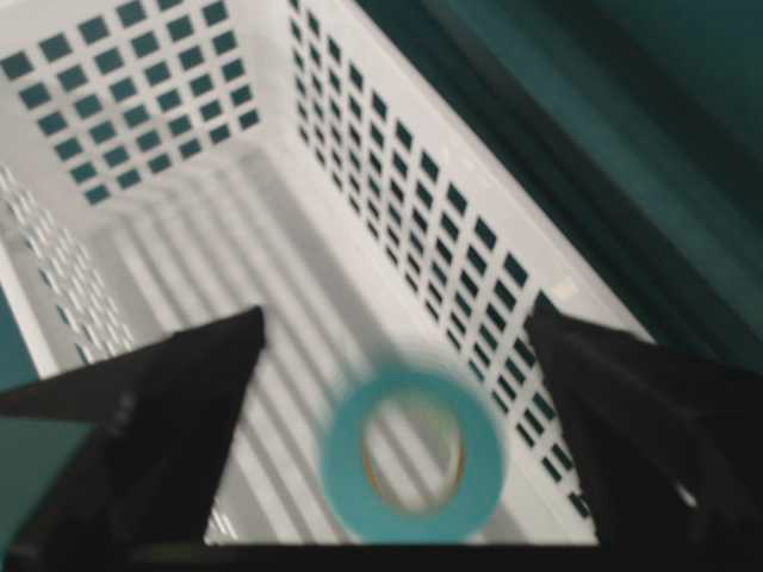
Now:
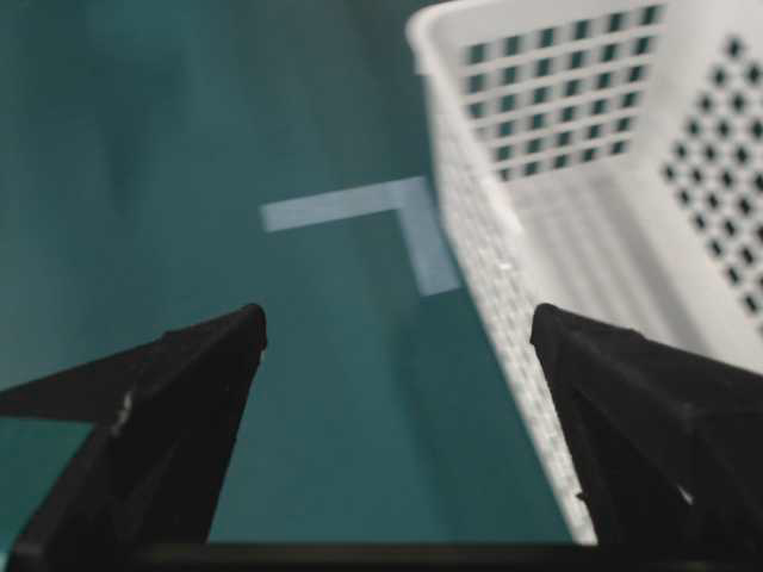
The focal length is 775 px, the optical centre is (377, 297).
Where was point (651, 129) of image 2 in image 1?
[273, 92]
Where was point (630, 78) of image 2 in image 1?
[217, 49]
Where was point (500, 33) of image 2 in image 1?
[32, 40]
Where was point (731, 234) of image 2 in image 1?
[362, 188]
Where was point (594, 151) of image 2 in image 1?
[226, 128]
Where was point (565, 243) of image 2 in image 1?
[219, 232]
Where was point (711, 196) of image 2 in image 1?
[335, 153]
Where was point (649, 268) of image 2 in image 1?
[306, 238]
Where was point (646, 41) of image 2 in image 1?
[217, 7]
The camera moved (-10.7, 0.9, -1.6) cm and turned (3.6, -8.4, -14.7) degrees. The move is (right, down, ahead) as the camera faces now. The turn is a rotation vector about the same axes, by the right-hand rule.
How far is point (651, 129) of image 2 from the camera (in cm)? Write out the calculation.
Same point in image 1: (273, 92)
Lens distortion: small
Corrected for the turn = (273, 92) rotated by (-3.6, 8.4, 14.7) degrees = (435, 139)
Parallax in x = 435 − 651 = -216 px
Pixels from centre = 435 − 377 = 58 px
Depth = (focal length × move right − pixels from centre × move ahead) ÷ parallax = (775 × (-10.7) − 58 × (-1.6)) ÷ (-216) = (-8292.5 − (-92.8)) ÷ (-216) = -8199.7 ÷ (-216) = 38.0 cm
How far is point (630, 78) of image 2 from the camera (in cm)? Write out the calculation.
Same point in image 1: (217, 49)
Lens distortion: small
Corrected for the turn = (217, 49) rotated by (-3.6, 8.4, 14.7) degrees = (393, 87)
Parallax in x = 393 − 630 = -237 px
Pixels from centre = 393 − 377 = 16 px
Depth = (focal length × move right − pixels from centre × move ahead) ÷ parallax = (775 × (-10.7) − 16 × (-1.6)) ÷ (-237) = (-8292.5 − (-25.6)) ÷ (-237) = -8266.9 ÷ (-237) = 34.9 cm
